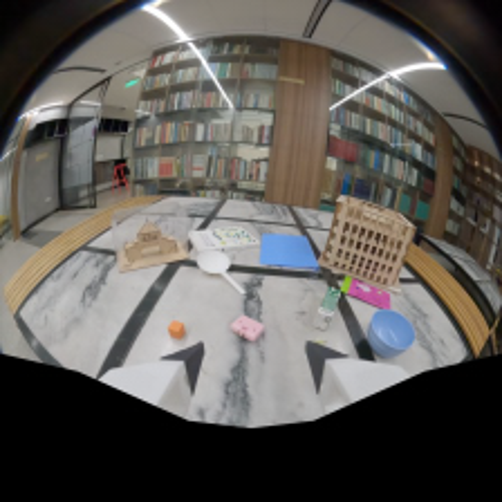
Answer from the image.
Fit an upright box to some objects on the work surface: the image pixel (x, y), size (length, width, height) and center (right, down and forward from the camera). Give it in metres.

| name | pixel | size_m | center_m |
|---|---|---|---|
| orange cube | [175, 328] | [0.033, 0.027, 0.036] | [-0.162, 0.182, 0.391] |
| pink toy block | [247, 328] | [0.068, 0.052, 0.019] | [-0.008, 0.184, 0.438] |

